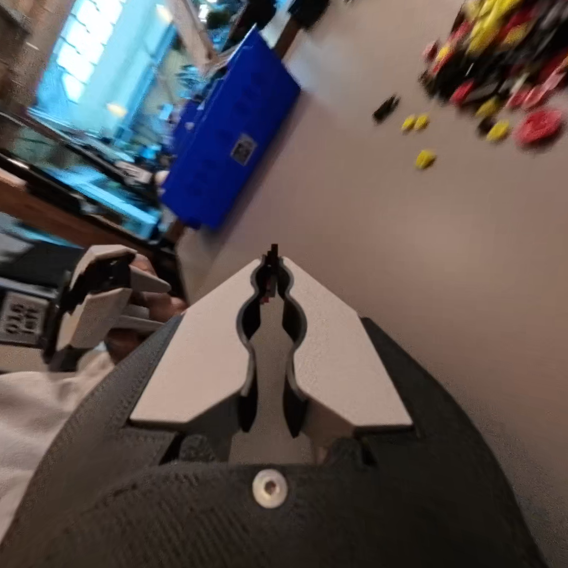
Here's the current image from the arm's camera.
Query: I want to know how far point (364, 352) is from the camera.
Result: Roughly 0.082 m from the viewpoint.
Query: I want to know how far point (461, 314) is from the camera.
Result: Roughly 0.134 m from the viewpoint.
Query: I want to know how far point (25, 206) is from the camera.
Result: Roughly 1.515 m from the viewpoint.
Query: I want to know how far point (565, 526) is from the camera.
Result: Roughly 0.087 m from the viewpoint.
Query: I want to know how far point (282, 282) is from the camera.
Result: Roughly 0.122 m from the viewpoint.
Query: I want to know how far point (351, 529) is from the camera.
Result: Roughly 0.045 m from the viewpoint.
